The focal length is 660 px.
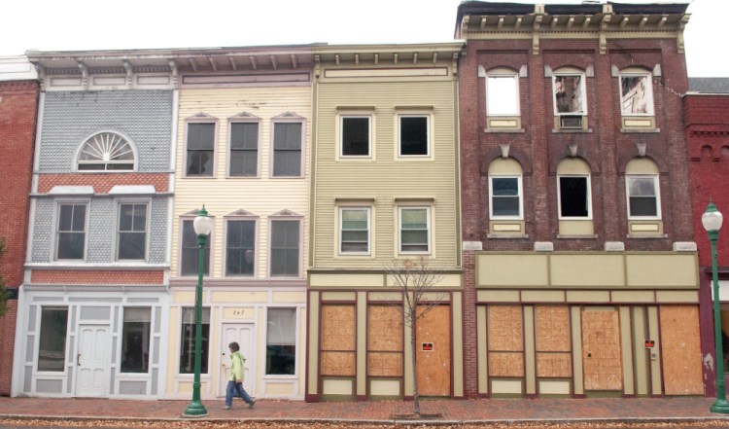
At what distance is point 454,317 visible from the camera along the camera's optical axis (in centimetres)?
1825

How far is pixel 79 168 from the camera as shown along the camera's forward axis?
784 inches

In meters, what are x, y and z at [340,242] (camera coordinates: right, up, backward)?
(-0.68, -0.81, -19.06)

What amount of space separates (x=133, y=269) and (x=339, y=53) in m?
8.64

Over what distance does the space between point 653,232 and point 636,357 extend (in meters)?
3.51

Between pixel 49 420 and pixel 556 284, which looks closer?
pixel 49 420

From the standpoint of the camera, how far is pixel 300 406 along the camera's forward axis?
1728 cm

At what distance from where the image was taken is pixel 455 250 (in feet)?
61.5

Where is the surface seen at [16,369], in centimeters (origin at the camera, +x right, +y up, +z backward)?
(-981, -435, -1870)

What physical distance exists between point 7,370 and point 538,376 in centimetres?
1477

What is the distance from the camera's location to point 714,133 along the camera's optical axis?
1888cm

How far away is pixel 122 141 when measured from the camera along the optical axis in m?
20.0

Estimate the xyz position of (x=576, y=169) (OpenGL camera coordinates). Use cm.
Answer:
(613, 129, -1919)

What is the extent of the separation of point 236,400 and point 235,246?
4292 mm

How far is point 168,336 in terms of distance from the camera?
18.8 m

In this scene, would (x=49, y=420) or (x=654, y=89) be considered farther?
(x=654, y=89)

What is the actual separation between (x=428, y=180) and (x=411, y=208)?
3.12 ft

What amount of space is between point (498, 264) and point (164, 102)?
1091 centimetres

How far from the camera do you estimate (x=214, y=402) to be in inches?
702

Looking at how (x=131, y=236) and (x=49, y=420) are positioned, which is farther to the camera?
(x=131, y=236)

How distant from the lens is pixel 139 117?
20.0 meters
